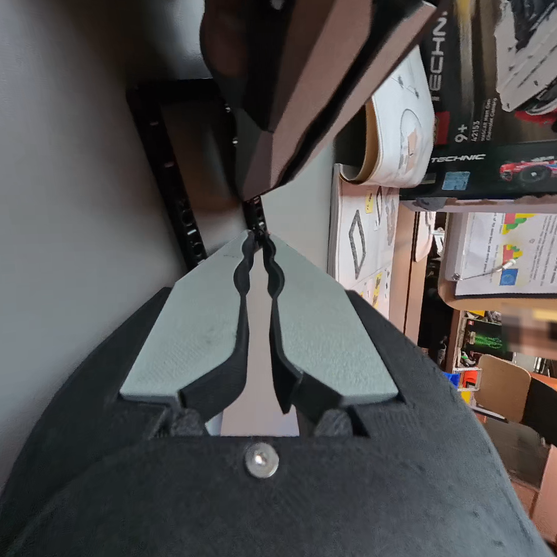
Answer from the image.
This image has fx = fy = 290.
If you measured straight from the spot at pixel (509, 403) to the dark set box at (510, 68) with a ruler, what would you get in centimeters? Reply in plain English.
200.1 centimeters or so.
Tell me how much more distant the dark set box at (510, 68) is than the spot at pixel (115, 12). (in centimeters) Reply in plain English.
23.5 centimeters.
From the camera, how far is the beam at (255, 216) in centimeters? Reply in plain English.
16.2 centimeters or so.
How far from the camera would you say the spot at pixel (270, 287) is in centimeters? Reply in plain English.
I'd estimate 11.4 centimeters.
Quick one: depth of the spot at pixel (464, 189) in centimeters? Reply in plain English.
36.9 centimeters or so.
